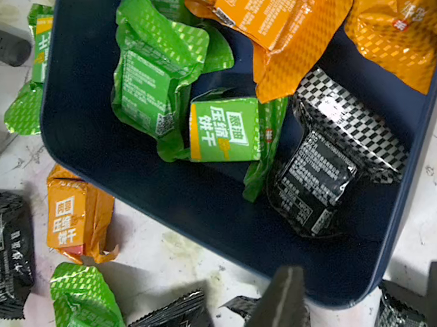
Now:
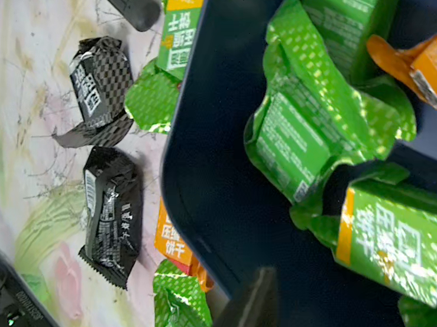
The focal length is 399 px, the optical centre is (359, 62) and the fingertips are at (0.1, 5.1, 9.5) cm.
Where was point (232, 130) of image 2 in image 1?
[101, 103]
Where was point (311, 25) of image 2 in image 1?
[147, 1]
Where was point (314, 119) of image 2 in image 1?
[157, 62]
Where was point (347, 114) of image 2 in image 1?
[177, 48]
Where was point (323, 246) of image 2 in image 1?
[183, 161]
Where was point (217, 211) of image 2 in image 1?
[93, 153]
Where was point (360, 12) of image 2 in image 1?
out of view
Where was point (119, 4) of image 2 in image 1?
out of view
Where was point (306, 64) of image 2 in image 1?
[145, 26]
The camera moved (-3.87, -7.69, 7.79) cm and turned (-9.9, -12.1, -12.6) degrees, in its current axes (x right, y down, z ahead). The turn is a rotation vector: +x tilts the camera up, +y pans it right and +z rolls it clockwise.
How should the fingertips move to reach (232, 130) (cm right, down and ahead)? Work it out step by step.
Same point in image 1: (101, 103)
Lens distortion: small
Corrected for the turn = (101, 103) rotated by (9.9, 12.1, 12.6) degrees = (210, -10)
Shift in y = -10 − 130 = -140 px
Pixels from centre = -10 − 62 = -72 px
Depth = (focal length × move down − pixels from centre × move ahead) / shift = (399 × (-7.69) − (-72) × 7.79) / (-140) = (-3068.31 − (-560.88)) / (-140) = -2507.43 / (-140) = 17.9 cm
Right of the camera ≈ -5.7 cm
Down from the camera ≈ 2.9 cm
Offset = (right, down, depth) − fingertips = (-5.7, 2.9, 17.9) − (0.1, 5.1, 9.5) = (-5.8, -2.2, 8.4) cm
If I closed now, would that point be between the fingertips? no
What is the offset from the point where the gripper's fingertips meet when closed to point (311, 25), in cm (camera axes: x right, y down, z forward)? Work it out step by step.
Same point in image 1: (147, 1)
Lens distortion: small
Corrected for the turn = (147, 1) rotated by (9.9, 12.1, 12.6) degrees = (262, -99)
Shift in y = -99 − 25 = -124 px
Pixels from centre = -99 − 62 = -161 px
Depth = (focal length × move down − pixels from centre × move ahead) / shift = (399 × (-7.69) − (-161) × 7.79) / (-124) = (-3068.31 − (-1254.19)) / (-124) = -1814.12 / (-124) = 14.6 cm
Right of the camera = (x − centre x) × depth / focal length = (311 − 359) × 14.6 / 399 = -1.8 cm
Down from the camera = (y − centre y) × depth / focal length = (25 − 62) × 14.6 / 399 = -1.4 cm
Offset = (right, down, depth) − fingertips = (-1.8, -1.4, 14.6) − (0.1, 5.1, 9.5) = (-1.9, -6.5, 5.1) cm
If I closed now, would that point be between the fingertips? no
